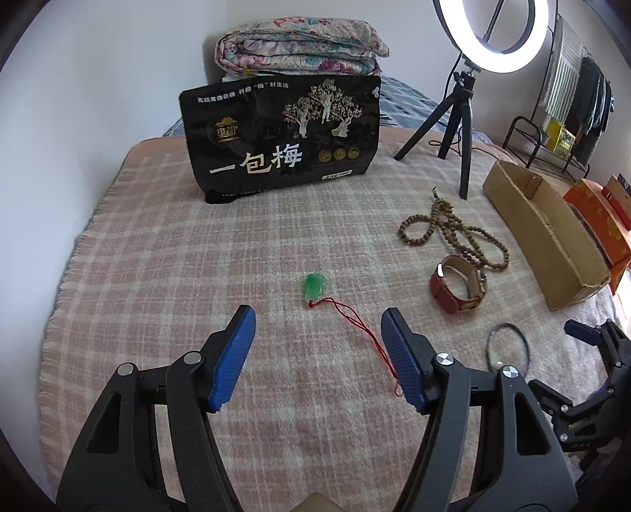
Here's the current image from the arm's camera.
- Tell me how far into the scene the folded quilt seen at (x=299, y=47) sits, measured from the camera. (Unit: mm) Just the number.
= 755
- From this vantage point, how far off is the green pendant seen at (x=314, y=287)? (Unit: mm) Just the number.
= 214
- Does point (x=246, y=211) or point (x=462, y=273) sit farther from the camera?
= point (x=246, y=211)
- Point (x=303, y=220) — depth? (Unit: mm) Just the number.
= 269
